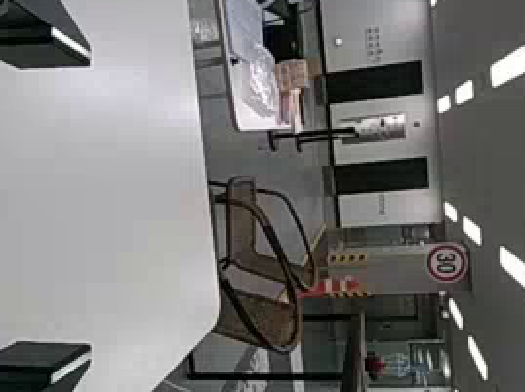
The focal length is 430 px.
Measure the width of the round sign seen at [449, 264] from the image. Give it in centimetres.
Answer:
Just about 42.5 cm.
